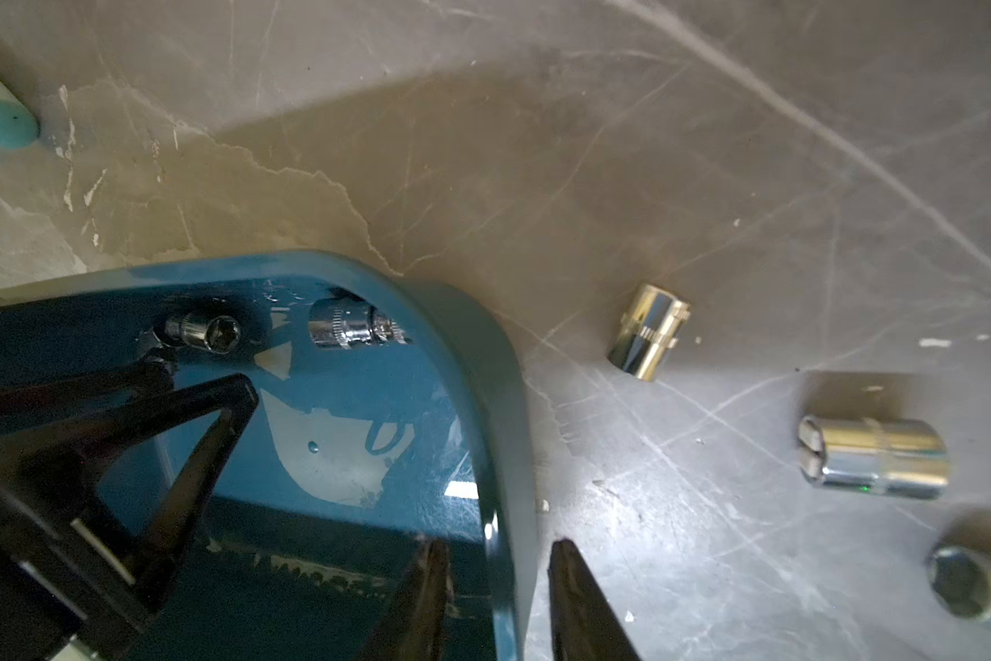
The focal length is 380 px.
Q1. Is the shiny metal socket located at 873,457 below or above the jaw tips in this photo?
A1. above

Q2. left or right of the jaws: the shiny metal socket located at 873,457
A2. right

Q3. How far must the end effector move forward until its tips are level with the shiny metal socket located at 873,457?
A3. ~16 millimeters

